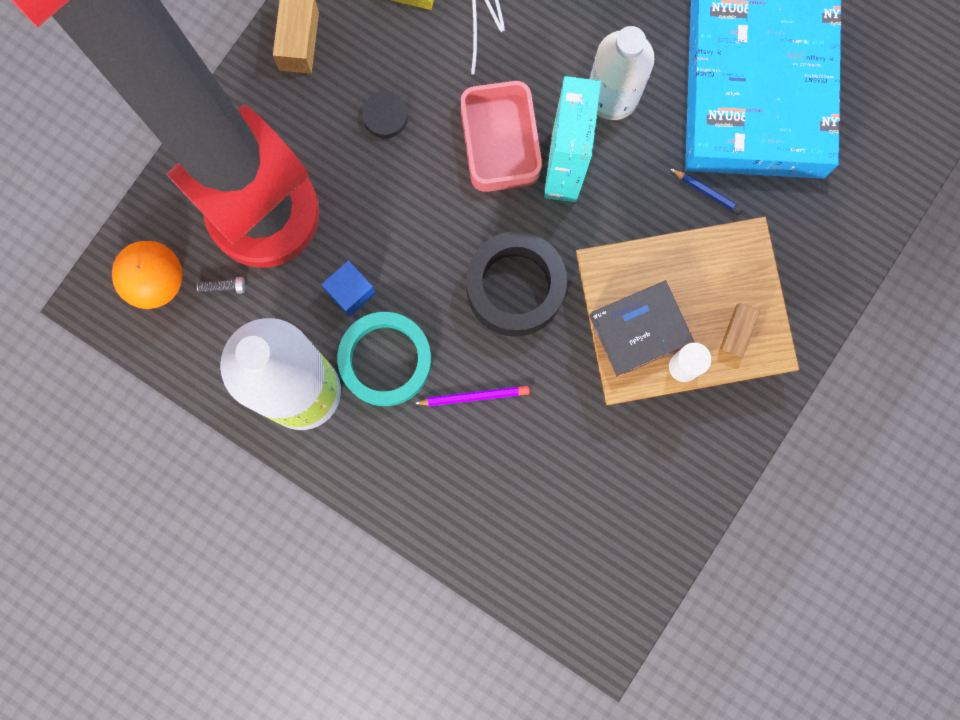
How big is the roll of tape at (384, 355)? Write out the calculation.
Real span ~ 10.4 cm
Endpoints: (384, 312), (384, 405)
Span in the image = 405 - 312 = 93 px
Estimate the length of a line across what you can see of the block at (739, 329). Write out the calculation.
Real span ~ 5.7 cm
Endpoints: (730, 355), (748, 306)
Span in the image = sqrt((748 - 730)**2 + (355 - 306)**2) = 52 px
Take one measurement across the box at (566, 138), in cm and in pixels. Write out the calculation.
Real span ~ 4.0 cm
Endpoints: (552, 136), (592, 142)
Span in the image = sqrt((592 - 552)**2 + (142 - 136)**2) = 40 px
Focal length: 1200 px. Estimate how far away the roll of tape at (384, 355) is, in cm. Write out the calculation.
Depth = focal length * real span / span in the image = 1200 * 10.4 / 93 = 134.2 cm
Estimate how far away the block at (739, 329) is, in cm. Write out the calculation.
Depth = focal length * real span / span in the image = 1200 * 5.7 / 52 = 131.5 cm
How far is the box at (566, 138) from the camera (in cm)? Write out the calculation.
Depth = focal length * real span / span in the image = 1200 * 4.0 / 40 = 120.0 cm
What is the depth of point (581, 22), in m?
1.41
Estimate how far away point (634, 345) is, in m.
1.27
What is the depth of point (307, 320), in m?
1.36
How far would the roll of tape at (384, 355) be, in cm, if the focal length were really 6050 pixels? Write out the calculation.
Depth = focal length * real span / span in the image = 6050 * 10.4 / 93 = 676.6 cm
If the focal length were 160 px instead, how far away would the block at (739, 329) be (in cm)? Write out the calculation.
Depth = focal length * real span / span in the image = 160 * 5.7 / 52 = 17.5 cm
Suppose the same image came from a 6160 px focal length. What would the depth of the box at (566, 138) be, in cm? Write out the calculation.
Depth = focal length * real span / span in the image = 6160 * 4.0 / 40 = 616.0 cm
